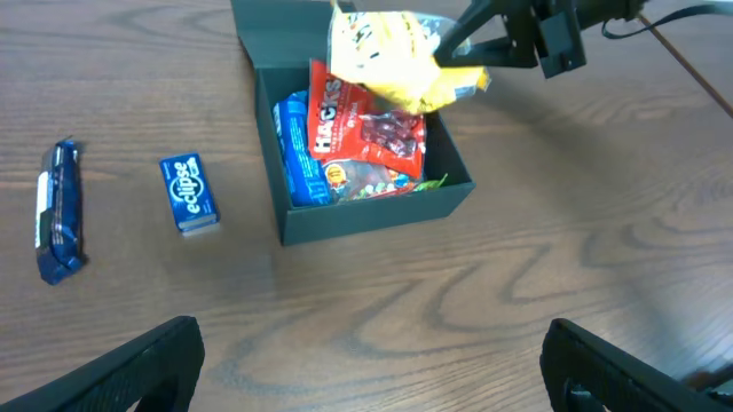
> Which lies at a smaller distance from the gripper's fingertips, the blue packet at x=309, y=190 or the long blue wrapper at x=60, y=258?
blue packet
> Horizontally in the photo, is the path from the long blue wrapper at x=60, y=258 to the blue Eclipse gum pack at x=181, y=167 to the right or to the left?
right
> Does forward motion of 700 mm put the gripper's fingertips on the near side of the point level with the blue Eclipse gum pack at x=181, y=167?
Nope
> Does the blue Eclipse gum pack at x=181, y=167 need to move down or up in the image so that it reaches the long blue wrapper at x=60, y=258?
down
